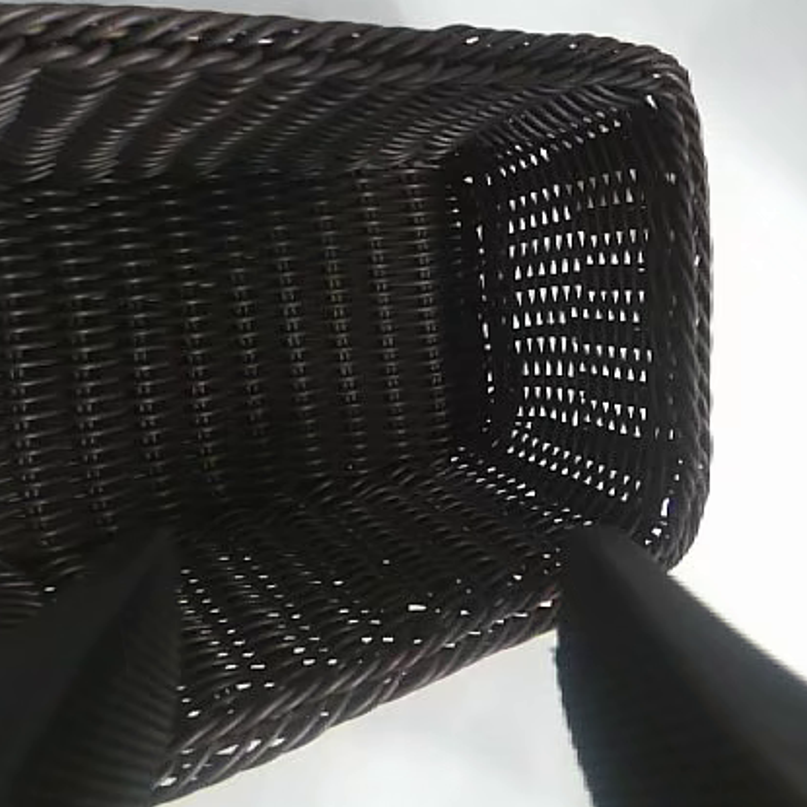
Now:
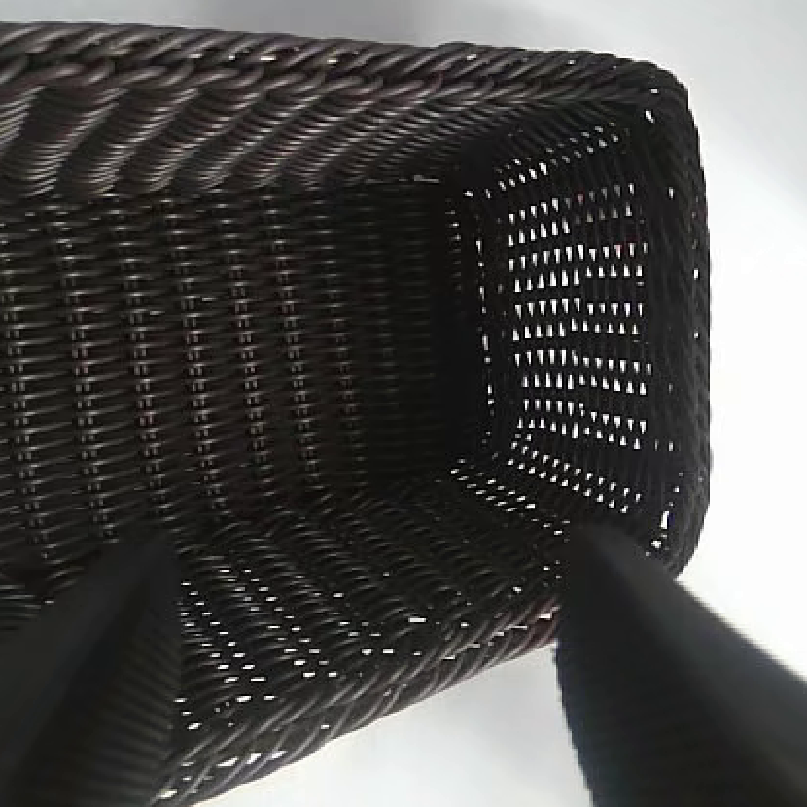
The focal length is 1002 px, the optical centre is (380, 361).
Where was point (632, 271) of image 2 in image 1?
[633, 258]
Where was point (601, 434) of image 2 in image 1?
[602, 422]
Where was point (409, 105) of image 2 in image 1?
[409, 90]
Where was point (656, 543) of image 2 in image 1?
[656, 531]
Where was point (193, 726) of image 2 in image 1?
[193, 713]
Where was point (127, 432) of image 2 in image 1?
[126, 419]
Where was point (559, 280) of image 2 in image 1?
[559, 267]
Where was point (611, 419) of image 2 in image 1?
[611, 406]
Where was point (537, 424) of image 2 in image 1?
[537, 412]
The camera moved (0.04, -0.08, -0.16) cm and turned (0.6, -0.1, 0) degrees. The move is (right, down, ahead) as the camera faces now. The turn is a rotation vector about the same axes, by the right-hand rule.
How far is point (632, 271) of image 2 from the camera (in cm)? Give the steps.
Match in image 1: (633, 258)
Lens distortion: small
With the camera's turn undone = (633, 258) rotated by (-0.6, 0.1, 0) degrees = (635, 269)
Parallax in x = 635 - 632 = 3 px, too small to triangulate
Estimated depth ≈ 37.1 cm
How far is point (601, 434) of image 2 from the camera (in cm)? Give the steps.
Match in image 1: (602, 422)
Lens distortion: small
With the camera's turn undone = (602, 422) rotated by (-0.6, 0.1, 0) degrees = (604, 433)
Parallax in x = 604 - 601 = 3 px, too small to triangulate
Estimated depth ≈ 39.4 cm
